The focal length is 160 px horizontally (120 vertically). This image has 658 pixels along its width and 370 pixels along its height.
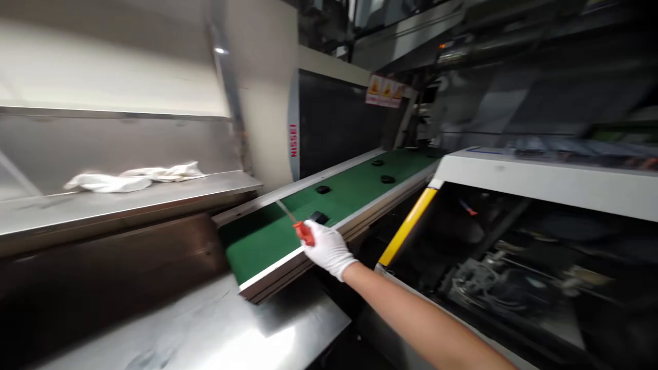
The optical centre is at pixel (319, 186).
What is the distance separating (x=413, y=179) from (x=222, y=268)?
0.873m

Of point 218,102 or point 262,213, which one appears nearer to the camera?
point 218,102

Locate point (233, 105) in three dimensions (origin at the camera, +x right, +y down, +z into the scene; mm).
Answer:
(-302, -377, 573)

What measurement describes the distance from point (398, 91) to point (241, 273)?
60.82 inches

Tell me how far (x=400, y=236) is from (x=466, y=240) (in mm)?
559

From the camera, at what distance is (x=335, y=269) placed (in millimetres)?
313

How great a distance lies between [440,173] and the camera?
53.0 cm

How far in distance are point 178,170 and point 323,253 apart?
1.716ft

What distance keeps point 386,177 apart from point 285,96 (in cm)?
59.2

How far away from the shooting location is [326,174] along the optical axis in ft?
2.804

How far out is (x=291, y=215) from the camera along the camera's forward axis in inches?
13.98

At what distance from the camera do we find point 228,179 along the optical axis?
1.822 ft

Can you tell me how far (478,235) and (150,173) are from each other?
137.2 centimetres

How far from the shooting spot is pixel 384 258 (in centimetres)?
56.0

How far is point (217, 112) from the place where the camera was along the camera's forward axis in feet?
1.632

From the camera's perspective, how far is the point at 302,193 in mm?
697

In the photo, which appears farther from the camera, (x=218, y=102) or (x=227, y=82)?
(x=227, y=82)

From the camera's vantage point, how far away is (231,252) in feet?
1.621

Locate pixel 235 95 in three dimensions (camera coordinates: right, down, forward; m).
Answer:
(-0.285, -0.410, 0.558)

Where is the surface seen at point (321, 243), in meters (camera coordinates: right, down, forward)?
(0.006, 0.157, 0.339)
